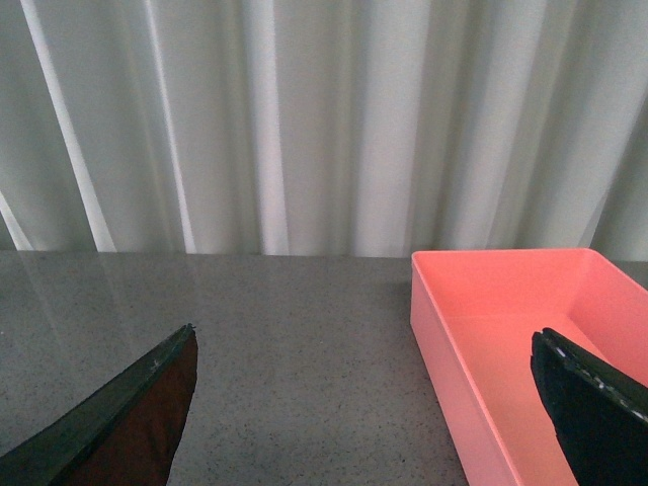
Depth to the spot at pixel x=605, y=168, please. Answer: Maybe 59.7 cm.
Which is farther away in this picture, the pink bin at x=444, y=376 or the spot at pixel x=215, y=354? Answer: That would be the spot at pixel x=215, y=354.
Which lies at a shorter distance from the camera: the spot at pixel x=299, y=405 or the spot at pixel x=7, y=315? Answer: Going with the spot at pixel x=299, y=405.
